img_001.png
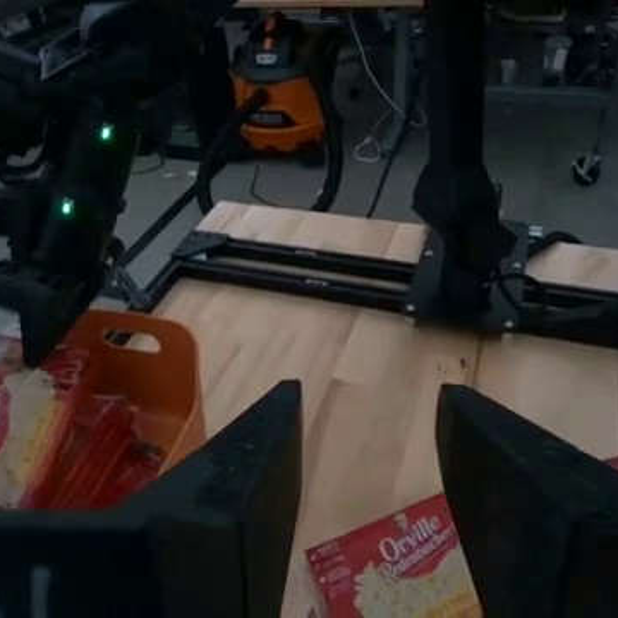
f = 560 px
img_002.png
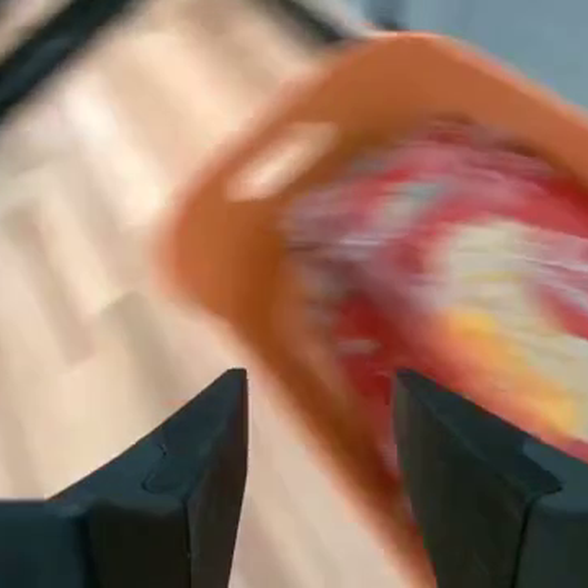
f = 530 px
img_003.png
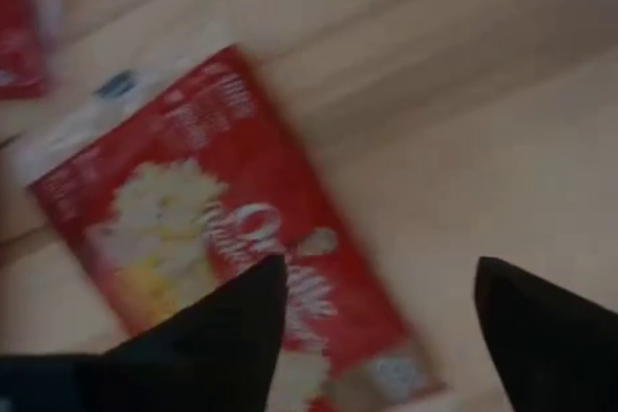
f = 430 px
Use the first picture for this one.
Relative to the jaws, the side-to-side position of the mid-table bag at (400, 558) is 4.7 cm to the right.
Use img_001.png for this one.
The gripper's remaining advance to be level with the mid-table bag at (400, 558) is 24.6 cm.
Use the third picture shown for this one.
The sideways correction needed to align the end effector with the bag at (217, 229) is 6.2 cm to the left.
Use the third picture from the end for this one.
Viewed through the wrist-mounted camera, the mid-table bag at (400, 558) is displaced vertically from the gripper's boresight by 27.2 cm down.
